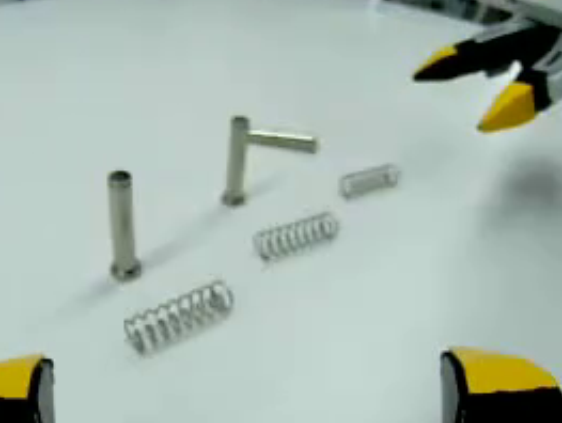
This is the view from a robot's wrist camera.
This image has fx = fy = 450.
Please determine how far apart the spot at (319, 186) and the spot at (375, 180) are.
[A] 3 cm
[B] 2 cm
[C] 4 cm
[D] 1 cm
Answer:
[C]
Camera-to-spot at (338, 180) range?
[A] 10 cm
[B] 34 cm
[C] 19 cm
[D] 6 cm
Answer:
[B]
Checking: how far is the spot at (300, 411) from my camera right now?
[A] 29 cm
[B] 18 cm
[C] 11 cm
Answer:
[B]
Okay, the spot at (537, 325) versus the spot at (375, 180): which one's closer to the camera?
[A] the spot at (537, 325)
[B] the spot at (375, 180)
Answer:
[A]
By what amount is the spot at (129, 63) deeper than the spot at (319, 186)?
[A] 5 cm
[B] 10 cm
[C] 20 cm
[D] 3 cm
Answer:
[C]
